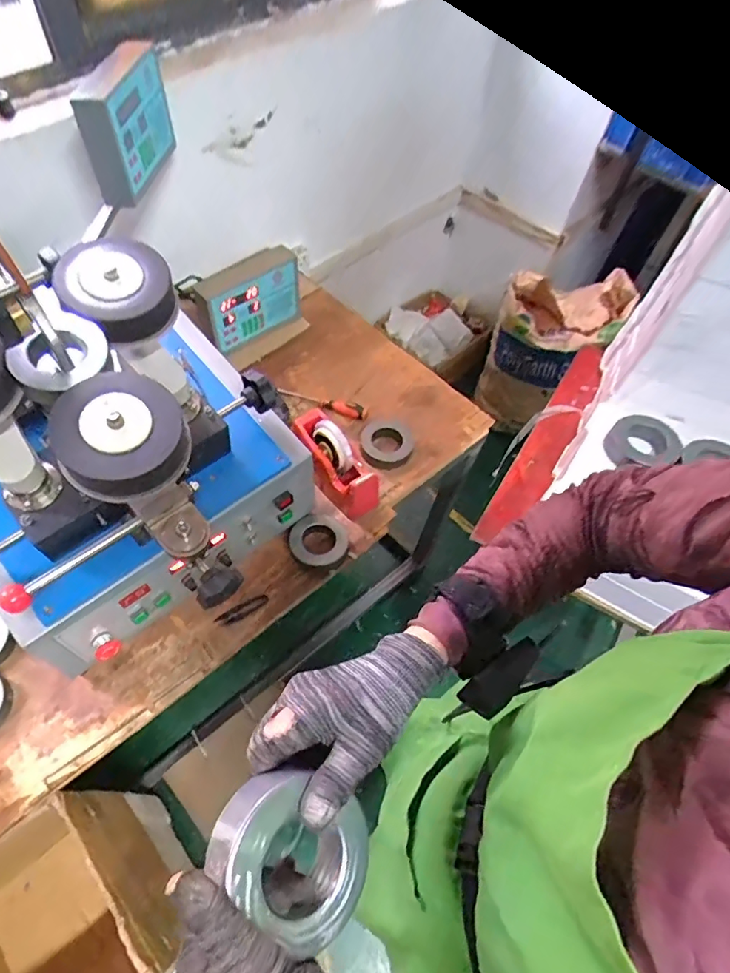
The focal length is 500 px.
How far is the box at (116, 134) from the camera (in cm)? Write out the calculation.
Edge pixels: (105, 58), (148, 187)
Real size ≈ 23.3 cm
Size in the image = √((148 − 105)² + (187 − 58)²) = 136 px
Distance = focal length × real size / size in the image = 500 × 23.3 / 136 = 85.7 cm
